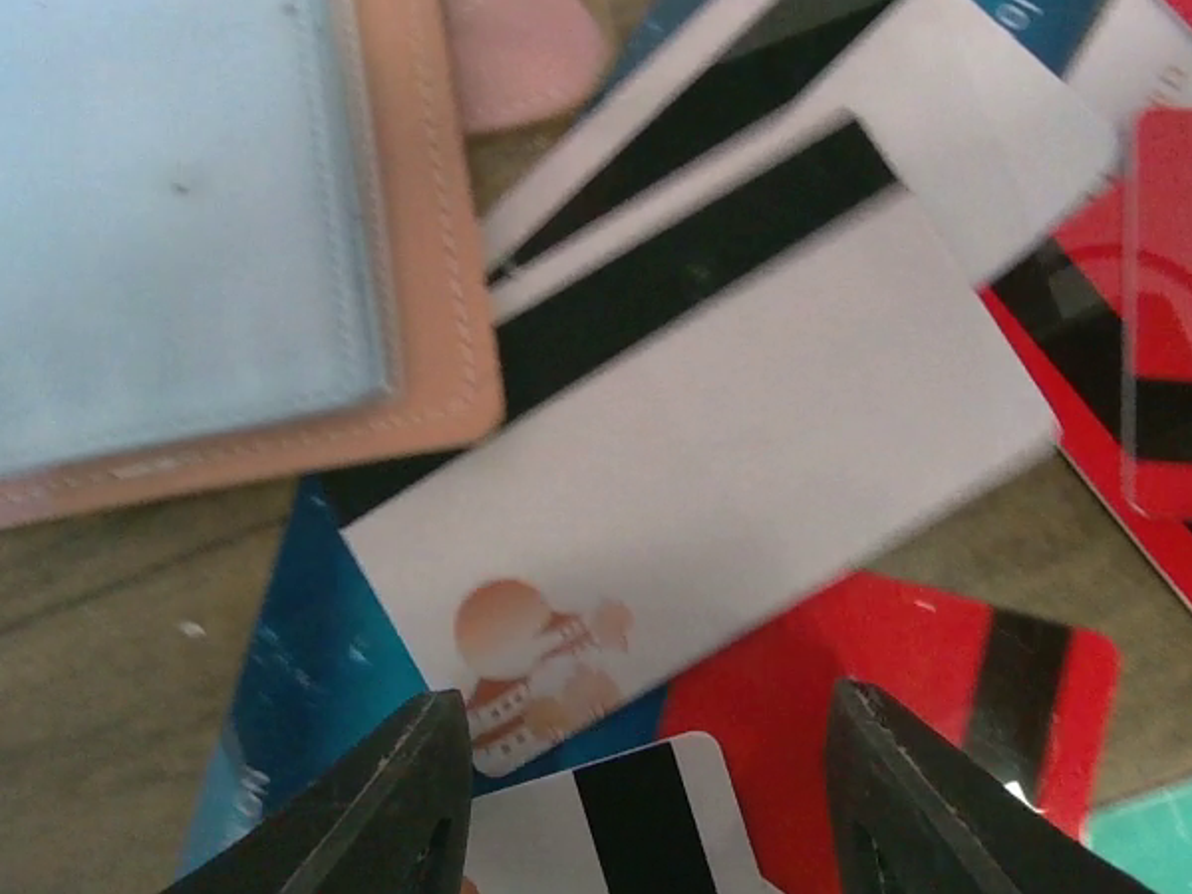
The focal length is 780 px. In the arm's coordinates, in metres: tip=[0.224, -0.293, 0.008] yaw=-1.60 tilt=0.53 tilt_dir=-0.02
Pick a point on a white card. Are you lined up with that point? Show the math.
White card: pixel (628, 837)
Going straight down, the gripper lands at: (648, 731)
Gap right in the image ~ -0.003 m
Gap up in the image ~ -0.013 m
Image right, in the arm's axes = (cos(yaw), sin(yaw)) = (cos(-1.60), sin(-1.60)) = (-0.029, -1.000)
Image up, in the arm's axes = (-sin(yaw), cos(yaw)) = (1.000, -0.029)
Move = gap right * image right + gap up * image up = -0.003 * (-0.029, -1.000) + (-0.013) * (1.000, -0.029) = (-0.013, 0.003) m
New position = tip + move = (0.224, -0.293) + (-0.013, 0.003) = (0.211, -0.290) m
Distance to move = sqrt((-0.013)**2 + 0.003**2) = 0.013 m
Lined up (within 0.02 m)? 0.013 < 0.02, so yes
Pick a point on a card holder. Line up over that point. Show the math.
Card holder: pixel (444, 404)
Going straight down, the gripper lands at: (648, 731)
Gap right in the image ~ -0.024 m
Gap up in the image ~ 0.041 m
Image right, in the arm's axes = (cos(yaw), sin(yaw)) = (cos(-1.60), sin(-1.60)) = (-0.029, -1.000)
Image up, in the arm's axes = (-sin(yaw), cos(yaw)) = (1.000, -0.029)
Move = gap right * image right + gap up * image up = -0.024 * (-0.029, -1.000) + 0.041 * (1.000, -0.029) = (0.042, 0.023) m
New position = tip + move = (0.224, -0.293) + (0.042, 0.023) = (0.266, -0.270) m
Distance to move = sqrt(0.042**2 + 0.023**2) = 0.048 m
Lined up before the move (within 0.02 m)? 0.048 >= 0.02, so no
